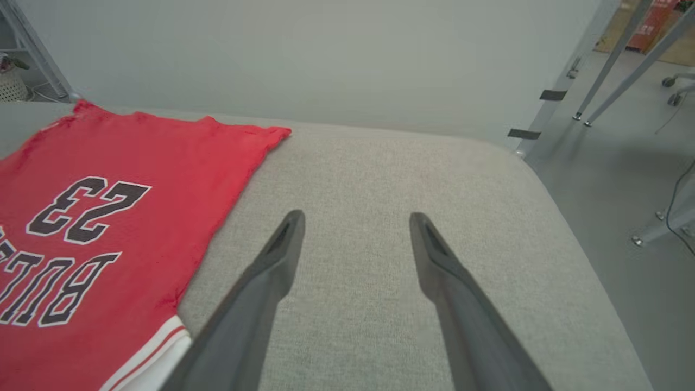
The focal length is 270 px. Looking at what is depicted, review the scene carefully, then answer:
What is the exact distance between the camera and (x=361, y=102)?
58.3cm

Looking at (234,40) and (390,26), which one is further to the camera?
(234,40)

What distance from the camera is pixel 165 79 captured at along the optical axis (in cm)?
62.4

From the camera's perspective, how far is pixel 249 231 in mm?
262

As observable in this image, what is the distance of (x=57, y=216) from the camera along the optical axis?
0.849ft

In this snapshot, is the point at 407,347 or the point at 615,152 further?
the point at 615,152

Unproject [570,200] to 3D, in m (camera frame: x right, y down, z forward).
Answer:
(0.767, 0.018, 0.891)

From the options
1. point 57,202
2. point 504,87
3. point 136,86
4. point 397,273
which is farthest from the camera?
point 136,86

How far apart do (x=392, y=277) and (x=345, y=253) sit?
4.8cm

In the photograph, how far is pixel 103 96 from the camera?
0.692 m

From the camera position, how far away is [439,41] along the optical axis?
47.4 cm

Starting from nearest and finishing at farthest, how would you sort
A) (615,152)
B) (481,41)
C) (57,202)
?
(57,202), (481,41), (615,152)

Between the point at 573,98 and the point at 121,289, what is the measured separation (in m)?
1.990

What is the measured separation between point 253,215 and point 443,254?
9.01 inches

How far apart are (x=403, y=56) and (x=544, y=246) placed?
15.80 inches

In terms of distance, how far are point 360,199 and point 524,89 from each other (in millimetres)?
442

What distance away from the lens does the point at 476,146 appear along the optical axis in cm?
41.4

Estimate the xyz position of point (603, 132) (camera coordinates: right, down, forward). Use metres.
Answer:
(1.212, -0.293, 1.212)

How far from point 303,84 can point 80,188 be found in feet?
1.388

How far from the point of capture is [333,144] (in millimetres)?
385

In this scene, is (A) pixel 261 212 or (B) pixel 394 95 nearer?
(A) pixel 261 212

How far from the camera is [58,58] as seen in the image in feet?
2.066

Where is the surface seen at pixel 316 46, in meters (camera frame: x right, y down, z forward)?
(-0.058, -0.289, 0.516)
